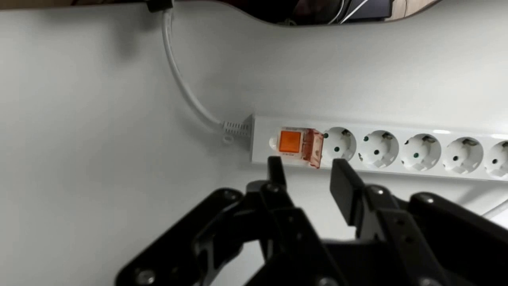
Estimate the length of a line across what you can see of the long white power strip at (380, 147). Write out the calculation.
Real span: about 4.7 cm
Opposite edges: (378, 172), (382, 125)
Span in pixels = sqrt((382 - 378)^2 + (172 - 125)^2) = 47 px
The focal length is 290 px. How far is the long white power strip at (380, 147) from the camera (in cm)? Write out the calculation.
Depth = focal length * real span / span in pixels = 290 * 4.7 / 47 = 29.0 cm
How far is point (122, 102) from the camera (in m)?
0.314
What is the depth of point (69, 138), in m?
0.323
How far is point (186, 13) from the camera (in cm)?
29.4
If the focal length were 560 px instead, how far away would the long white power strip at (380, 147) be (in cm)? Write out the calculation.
Depth = focal length * real span / span in pixels = 560 * 4.7 / 47 = 56.0 cm
